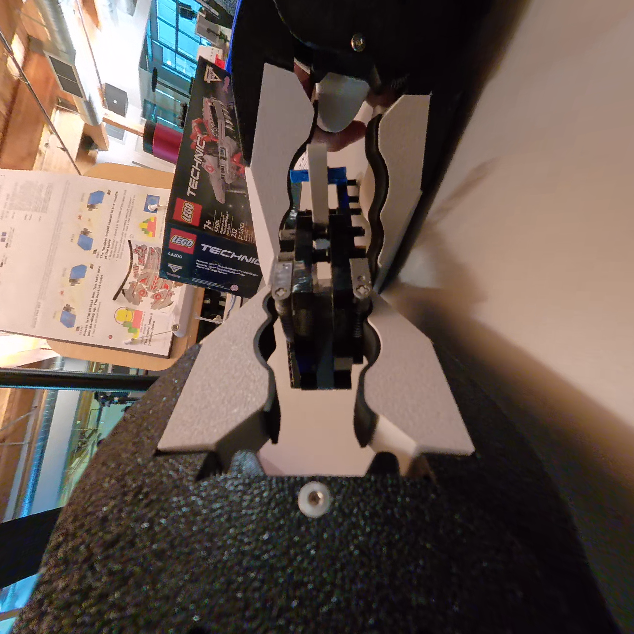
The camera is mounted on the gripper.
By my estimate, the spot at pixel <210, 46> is 4.5 m from the camera.
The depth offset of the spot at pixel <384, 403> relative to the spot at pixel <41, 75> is -4.0 m.
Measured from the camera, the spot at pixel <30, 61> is 4.0 m away.
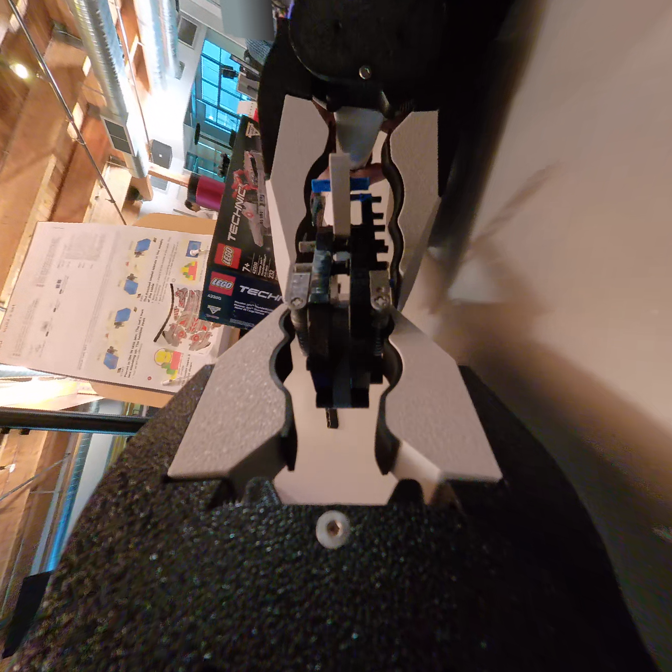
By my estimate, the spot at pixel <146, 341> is 0.5 m from the camera.
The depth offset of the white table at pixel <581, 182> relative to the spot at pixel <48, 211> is -4.2 m.
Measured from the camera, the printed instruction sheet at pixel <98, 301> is 0.5 m away.
